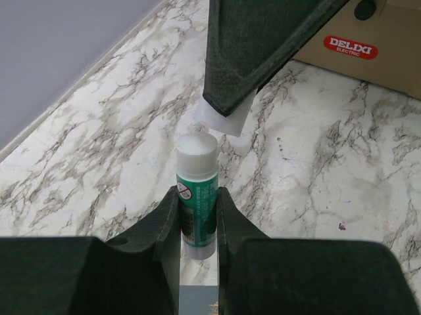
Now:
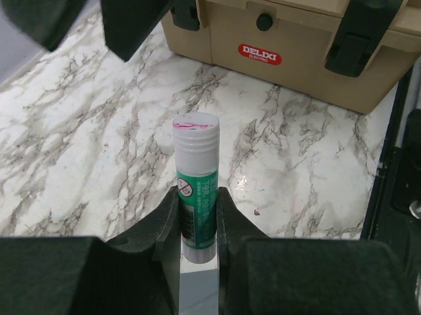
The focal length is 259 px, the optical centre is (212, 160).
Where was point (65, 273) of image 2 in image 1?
on the gripper
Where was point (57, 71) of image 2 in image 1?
[129, 67]
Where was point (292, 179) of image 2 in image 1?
[384, 192]
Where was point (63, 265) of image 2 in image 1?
on the gripper
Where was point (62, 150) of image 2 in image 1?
[135, 146]
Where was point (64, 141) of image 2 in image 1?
[137, 137]
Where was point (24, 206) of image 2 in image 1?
[101, 199]
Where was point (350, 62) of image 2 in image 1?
out of view
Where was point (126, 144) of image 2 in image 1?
hidden
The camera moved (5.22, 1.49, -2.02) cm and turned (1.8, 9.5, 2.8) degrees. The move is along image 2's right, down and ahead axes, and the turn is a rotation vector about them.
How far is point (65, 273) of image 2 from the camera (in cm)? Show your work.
Same point in image 1: it moves with the camera, so can't triangulate
Depth by eye ≈ 3.1 cm
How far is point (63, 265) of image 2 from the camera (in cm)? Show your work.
Same point in image 1: it moves with the camera, so can't triangulate
Depth by eye ≈ 3.2 cm
